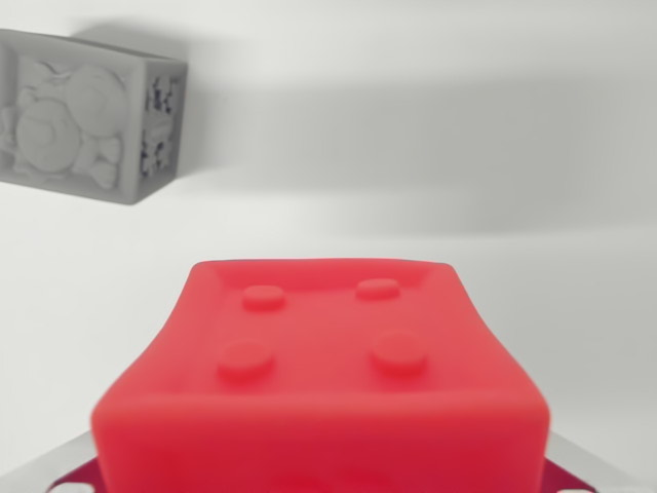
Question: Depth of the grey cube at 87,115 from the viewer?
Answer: Roughly 188 mm

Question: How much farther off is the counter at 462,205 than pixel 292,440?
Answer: Roughly 181 mm

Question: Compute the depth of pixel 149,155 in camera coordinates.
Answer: Roughly 204 mm

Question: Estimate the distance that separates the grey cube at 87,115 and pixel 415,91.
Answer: Roughly 134 mm

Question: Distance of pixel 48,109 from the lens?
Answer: Roughly 188 mm

